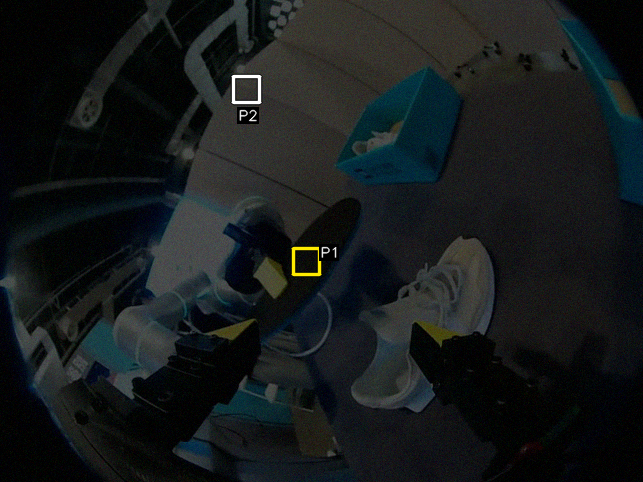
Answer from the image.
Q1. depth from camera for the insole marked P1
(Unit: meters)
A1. Roughly 0.2 m

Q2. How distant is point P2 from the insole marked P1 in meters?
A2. Roughly 1.9 m

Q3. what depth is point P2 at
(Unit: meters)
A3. Roughly 1.3 m

